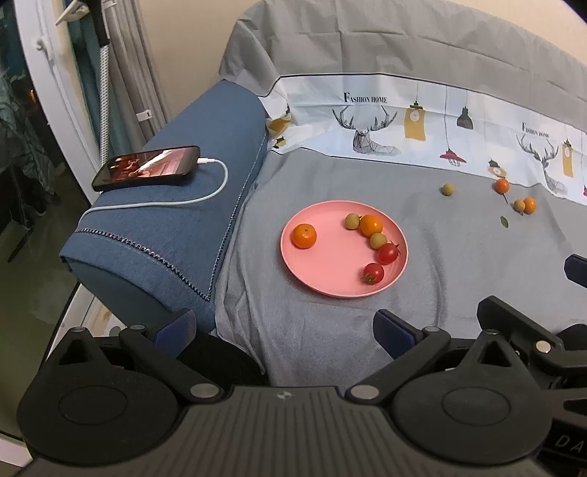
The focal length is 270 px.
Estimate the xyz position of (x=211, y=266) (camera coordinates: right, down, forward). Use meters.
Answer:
(-0.105, 0.030, 0.373)

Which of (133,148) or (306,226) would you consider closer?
(306,226)

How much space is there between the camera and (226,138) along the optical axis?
463 mm

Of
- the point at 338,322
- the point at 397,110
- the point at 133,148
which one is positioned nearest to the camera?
the point at 338,322

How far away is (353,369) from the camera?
310mm

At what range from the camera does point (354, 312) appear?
360 mm

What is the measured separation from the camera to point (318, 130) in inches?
27.84

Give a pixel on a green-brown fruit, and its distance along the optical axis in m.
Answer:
(448, 190), 0.508 m

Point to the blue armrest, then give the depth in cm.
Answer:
(176, 228), 30.7 cm

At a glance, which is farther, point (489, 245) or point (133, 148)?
point (133, 148)

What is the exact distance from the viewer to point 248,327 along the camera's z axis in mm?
345

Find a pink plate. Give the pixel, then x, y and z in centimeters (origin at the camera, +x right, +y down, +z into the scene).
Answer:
[330, 272], at (6.6, 4.0, 40.5)

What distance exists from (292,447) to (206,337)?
0.320 meters

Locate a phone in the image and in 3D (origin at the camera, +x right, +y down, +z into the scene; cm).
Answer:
[147, 173], at (-18.9, -9.8, 32.8)

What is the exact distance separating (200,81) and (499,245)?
1079 mm

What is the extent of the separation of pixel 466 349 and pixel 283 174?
0.532 m

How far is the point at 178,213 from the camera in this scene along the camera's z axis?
316 millimetres

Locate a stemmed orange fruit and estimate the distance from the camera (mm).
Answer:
(502,186), 492 mm

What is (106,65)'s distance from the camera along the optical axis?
19.69 inches

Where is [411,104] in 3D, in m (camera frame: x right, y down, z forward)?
(0.349, -0.394, 0.635)

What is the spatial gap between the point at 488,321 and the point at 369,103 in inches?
28.00

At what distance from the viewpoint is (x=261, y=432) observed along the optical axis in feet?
0.153
